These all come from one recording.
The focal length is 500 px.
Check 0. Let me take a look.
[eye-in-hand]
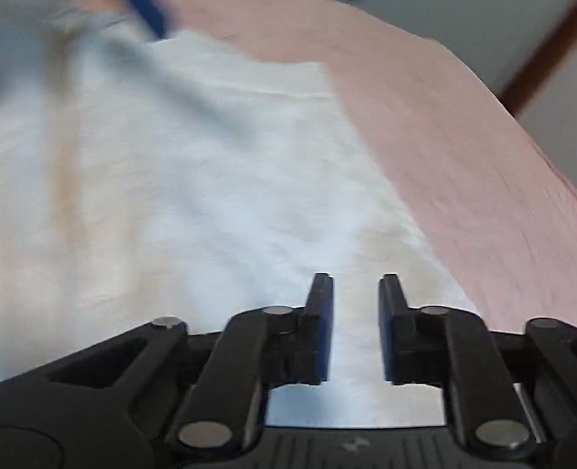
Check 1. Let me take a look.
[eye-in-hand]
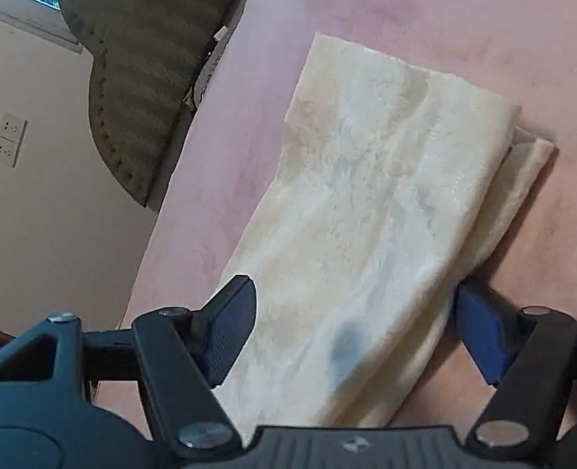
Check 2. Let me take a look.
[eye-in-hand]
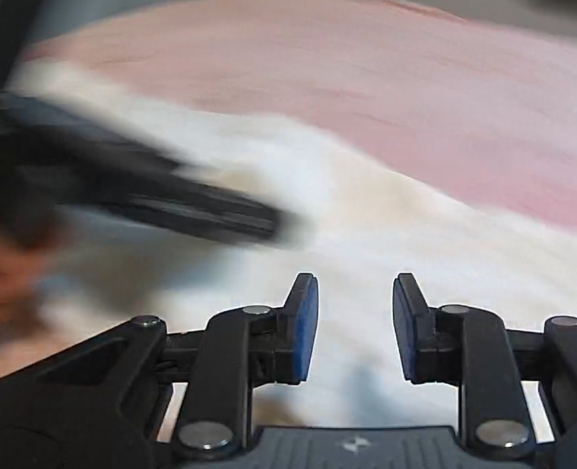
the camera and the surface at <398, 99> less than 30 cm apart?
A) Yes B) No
B

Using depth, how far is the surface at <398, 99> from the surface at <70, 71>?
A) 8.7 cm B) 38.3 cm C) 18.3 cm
B

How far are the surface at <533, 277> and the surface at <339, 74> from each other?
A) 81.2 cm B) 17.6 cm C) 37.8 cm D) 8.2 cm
C

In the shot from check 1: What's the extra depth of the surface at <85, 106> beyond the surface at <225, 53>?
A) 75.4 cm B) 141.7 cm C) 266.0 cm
A

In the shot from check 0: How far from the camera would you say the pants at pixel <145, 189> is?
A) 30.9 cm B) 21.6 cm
B

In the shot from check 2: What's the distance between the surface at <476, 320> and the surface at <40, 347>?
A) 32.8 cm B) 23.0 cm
B

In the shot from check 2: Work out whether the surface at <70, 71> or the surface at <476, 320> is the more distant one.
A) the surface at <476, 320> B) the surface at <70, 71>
B

